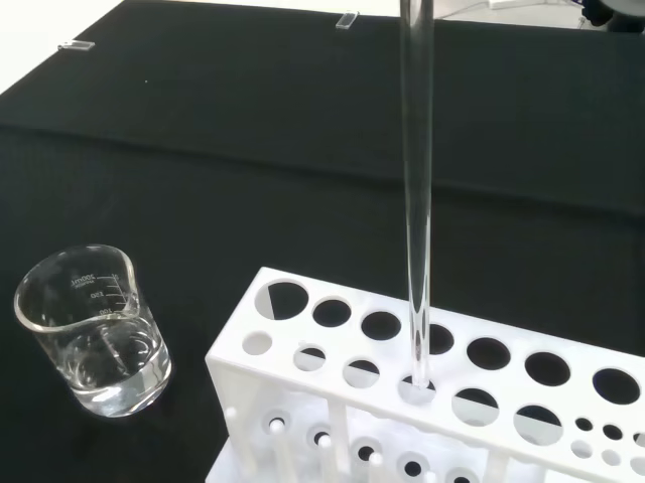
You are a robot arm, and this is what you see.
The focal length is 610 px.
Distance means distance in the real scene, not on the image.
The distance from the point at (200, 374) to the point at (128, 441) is 61 mm.
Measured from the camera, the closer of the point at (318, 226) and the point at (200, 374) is the point at (200, 374).
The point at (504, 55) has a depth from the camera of 716 mm.
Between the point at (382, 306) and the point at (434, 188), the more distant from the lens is the point at (434, 188).
